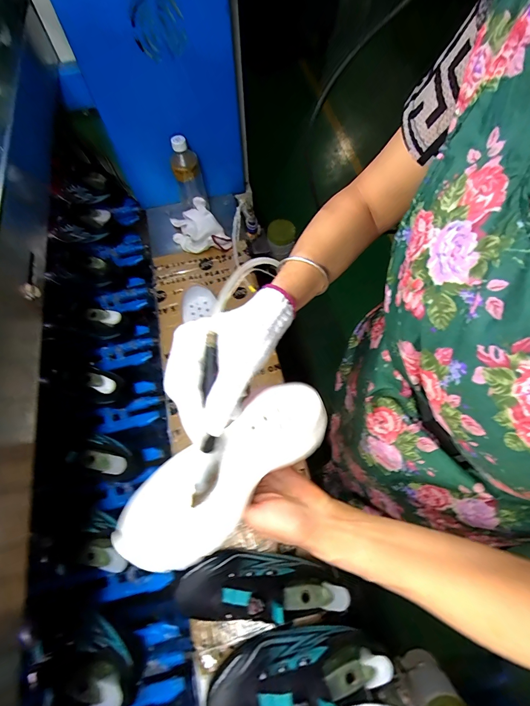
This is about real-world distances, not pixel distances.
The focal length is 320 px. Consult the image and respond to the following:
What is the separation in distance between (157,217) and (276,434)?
2.280 ft

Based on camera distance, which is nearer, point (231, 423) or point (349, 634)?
point (231, 423)

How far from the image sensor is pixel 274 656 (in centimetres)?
43.6

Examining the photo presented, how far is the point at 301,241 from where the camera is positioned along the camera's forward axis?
366 mm

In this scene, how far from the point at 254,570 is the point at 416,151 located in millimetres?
540

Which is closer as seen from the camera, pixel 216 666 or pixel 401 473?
pixel 401 473

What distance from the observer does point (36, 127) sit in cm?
60.8

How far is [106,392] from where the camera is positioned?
22.62 inches

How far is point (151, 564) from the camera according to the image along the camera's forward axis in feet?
0.862

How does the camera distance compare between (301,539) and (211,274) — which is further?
(211,274)

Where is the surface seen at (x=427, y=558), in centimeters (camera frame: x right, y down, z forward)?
(14.2, 18.0, 28.5)

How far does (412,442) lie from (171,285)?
602mm

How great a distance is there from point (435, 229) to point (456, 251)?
0.026m

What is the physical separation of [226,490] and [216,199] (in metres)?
0.747

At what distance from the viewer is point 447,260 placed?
20.9 centimetres

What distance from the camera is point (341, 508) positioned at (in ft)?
1.059

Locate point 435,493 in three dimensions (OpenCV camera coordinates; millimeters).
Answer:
(185, 153, 353)

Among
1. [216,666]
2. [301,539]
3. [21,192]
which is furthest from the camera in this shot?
[21,192]

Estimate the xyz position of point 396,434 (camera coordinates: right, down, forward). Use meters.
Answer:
(0.141, 0.088, 0.349)

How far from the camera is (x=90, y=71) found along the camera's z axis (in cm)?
44.6

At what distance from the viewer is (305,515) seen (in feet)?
1.011

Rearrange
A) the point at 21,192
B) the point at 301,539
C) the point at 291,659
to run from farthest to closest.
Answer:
the point at 21,192 → the point at 291,659 → the point at 301,539

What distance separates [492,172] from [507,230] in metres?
0.037
